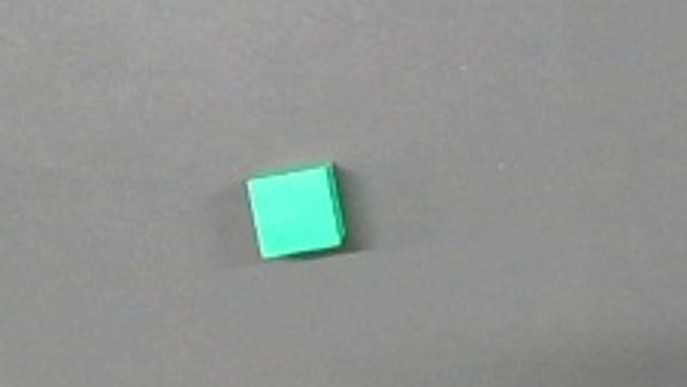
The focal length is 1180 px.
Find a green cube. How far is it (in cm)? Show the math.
Location: (295, 201)
Endpoints: (255, 218), (339, 205)
Size in the image = √((339 − 255)² + (218 − 205)²) = 85 px
Physical size ≈ 3.7 cm
Distance from the camera = focal length × physical size ÷ size in the image = 1180 × 3.7 ÷ 85 = 51.4 cm
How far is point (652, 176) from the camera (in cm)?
54.1
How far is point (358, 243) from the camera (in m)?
0.550
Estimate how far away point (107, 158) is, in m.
0.541
